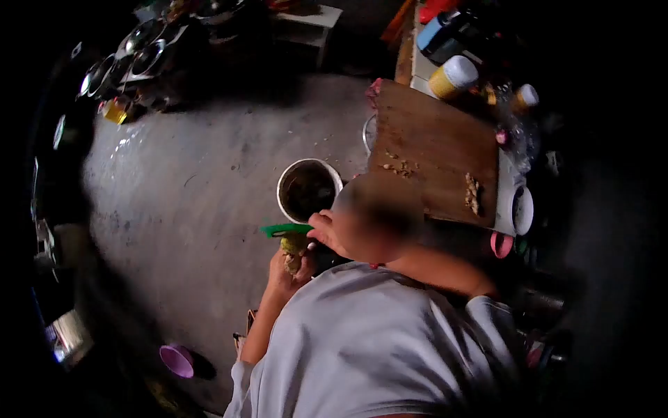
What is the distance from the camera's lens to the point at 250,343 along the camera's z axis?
317 mm

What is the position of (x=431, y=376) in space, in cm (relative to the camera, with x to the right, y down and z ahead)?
(7.8, 15.7, 15.1)

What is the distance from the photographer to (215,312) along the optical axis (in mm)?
1196

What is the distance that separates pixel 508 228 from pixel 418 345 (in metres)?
0.752

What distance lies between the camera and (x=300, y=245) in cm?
35.4

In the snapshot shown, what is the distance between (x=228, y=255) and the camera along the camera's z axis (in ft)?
4.068

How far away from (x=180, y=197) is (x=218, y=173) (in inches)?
13.09

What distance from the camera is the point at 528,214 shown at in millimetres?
668

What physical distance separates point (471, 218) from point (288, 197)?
979 mm

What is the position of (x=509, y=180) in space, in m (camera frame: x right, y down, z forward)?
(0.629, -0.135, 0.671)

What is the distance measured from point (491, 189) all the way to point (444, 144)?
0.259 metres

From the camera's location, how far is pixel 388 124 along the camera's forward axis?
0.517m

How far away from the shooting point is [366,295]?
0.890ft

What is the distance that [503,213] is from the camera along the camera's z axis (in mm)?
672

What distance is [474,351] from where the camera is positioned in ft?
0.569

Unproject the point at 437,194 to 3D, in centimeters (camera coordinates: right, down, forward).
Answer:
(23.8, -5.4, 55.6)
